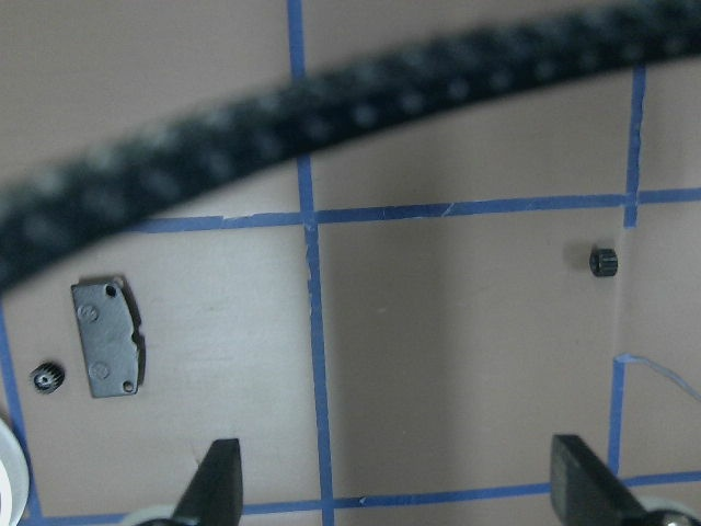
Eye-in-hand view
Where does the small dark toothed bearing gear at x=47, y=377 sit laterally compared with the fingertips? Tell me briefly.
Answer:
Just about 248 mm left.
how far forward along the approach axis is the small dark toothed bearing gear at x=47, y=377 relative to the finger tips
Tell me briefly.
Answer:
It's 220 mm.
